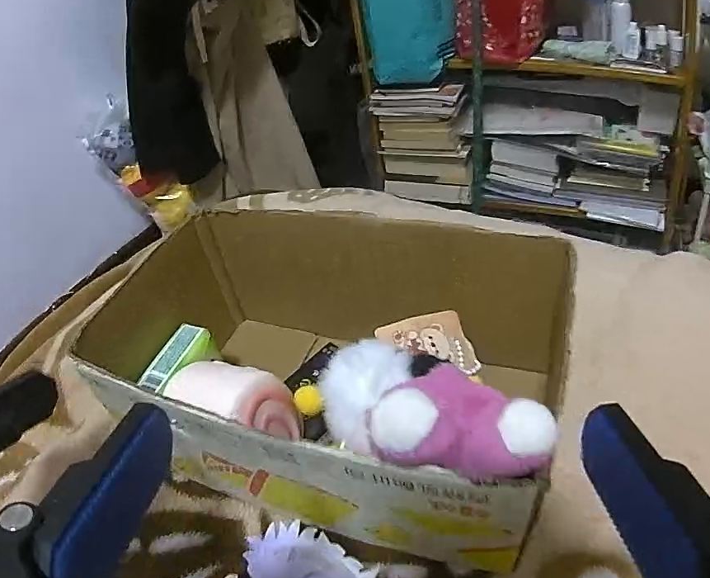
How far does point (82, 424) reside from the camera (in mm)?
360

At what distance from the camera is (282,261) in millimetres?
339

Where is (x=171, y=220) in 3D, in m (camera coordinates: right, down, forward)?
(-0.451, -0.164, 1.183)

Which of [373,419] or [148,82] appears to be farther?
[148,82]

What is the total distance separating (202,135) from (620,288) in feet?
3.111

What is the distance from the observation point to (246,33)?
3.207 feet

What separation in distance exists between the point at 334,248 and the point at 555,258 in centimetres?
13.3

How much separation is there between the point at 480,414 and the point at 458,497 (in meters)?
0.042

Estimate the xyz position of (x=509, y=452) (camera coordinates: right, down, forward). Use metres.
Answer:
(0.049, 0.053, 0.152)

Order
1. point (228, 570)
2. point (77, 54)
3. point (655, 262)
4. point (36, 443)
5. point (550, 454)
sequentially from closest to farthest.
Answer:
point (550, 454) < point (228, 570) < point (36, 443) < point (655, 262) < point (77, 54)

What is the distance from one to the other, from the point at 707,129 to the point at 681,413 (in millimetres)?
708

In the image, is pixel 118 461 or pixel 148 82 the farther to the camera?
pixel 148 82

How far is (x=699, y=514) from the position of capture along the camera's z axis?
0.212ft

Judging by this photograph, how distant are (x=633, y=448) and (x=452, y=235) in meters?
0.200

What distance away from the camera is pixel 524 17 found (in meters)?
0.824

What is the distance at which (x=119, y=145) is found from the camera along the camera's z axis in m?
1.047

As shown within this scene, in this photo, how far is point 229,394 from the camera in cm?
24.0

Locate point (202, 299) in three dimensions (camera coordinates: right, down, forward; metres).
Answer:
(-0.109, 0.008, 0.354)

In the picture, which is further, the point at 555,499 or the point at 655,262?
the point at 655,262

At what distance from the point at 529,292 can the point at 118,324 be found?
9.50 inches

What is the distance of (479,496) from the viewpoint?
0.563ft

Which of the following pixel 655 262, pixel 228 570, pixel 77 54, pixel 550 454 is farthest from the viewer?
pixel 77 54

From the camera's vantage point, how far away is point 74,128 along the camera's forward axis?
1.060m
